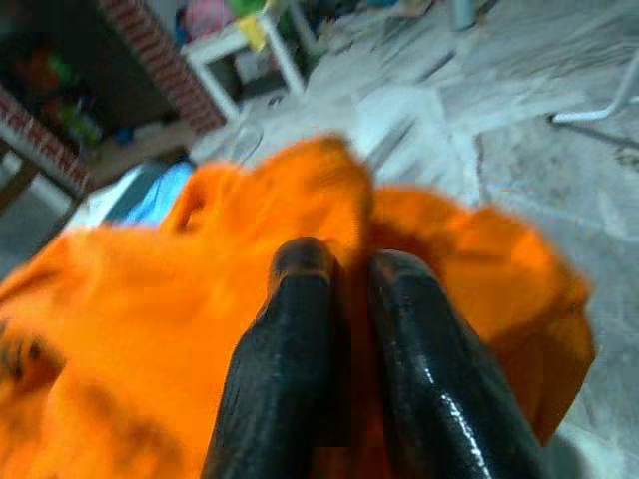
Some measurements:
Question: Depth to pixel (617, 435), please. A rough figure will do.
Answer: 63cm.

Question: Depth to pixel (589, 108), please. A rough figure will do.
Answer: 108cm.

Question: Depth to pixel (597, 136), please. A rough figure will do.
Answer: 101cm.

Question: Depth to pixel (567, 120), please. A rough figure will do.
Answer: 104cm.

